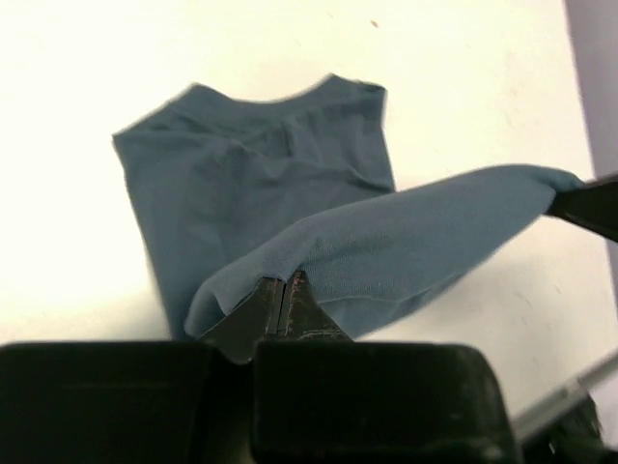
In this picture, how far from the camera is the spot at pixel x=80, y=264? 26.8 cm
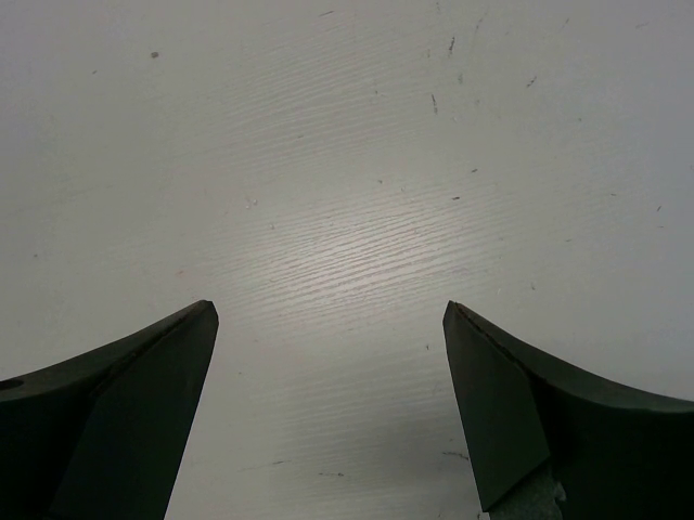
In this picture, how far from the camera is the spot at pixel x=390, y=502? 26.0 cm
